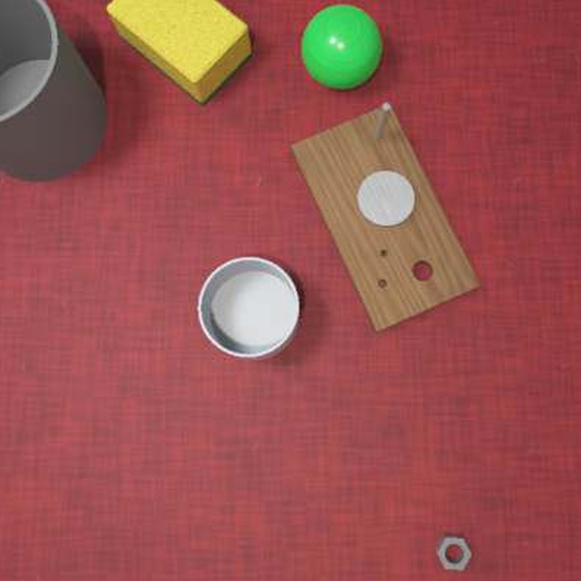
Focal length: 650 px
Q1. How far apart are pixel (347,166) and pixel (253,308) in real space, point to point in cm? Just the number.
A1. 12

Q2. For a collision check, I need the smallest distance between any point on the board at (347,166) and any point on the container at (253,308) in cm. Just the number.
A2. 4

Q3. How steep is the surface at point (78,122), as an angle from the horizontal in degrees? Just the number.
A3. 89

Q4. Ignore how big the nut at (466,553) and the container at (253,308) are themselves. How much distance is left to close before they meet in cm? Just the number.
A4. 16

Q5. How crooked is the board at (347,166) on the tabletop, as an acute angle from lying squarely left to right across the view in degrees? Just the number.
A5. 66

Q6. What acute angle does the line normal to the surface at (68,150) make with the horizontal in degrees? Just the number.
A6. 1

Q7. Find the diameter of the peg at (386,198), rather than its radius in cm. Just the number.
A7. 4

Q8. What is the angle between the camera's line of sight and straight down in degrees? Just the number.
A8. 9

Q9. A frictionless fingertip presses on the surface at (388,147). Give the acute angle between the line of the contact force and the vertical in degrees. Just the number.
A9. 1

